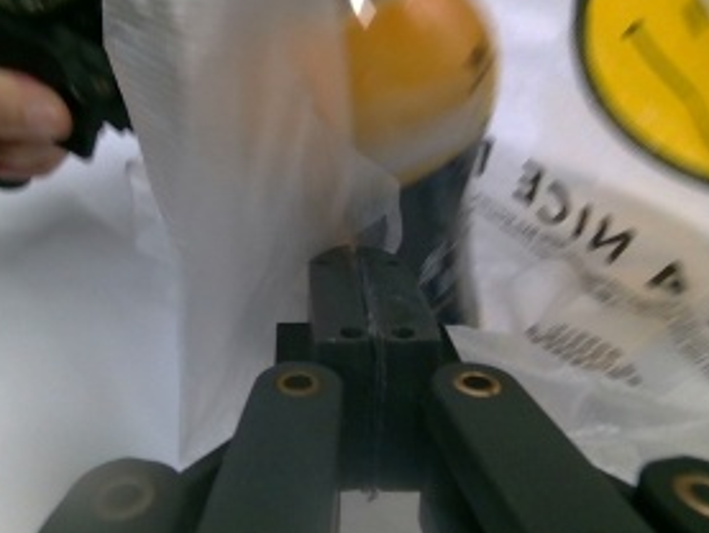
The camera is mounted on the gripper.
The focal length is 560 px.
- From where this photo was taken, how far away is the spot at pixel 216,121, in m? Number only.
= 0.092
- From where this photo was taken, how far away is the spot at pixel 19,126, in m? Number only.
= 0.189
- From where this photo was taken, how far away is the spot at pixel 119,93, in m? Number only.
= 0.188
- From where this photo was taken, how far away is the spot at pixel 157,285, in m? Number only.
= 0.242
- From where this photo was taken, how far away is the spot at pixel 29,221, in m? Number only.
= 0.284
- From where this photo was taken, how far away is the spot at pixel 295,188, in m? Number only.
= 0.096
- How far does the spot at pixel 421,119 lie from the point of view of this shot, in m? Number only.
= 0.096
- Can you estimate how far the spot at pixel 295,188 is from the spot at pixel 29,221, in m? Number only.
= 0.251
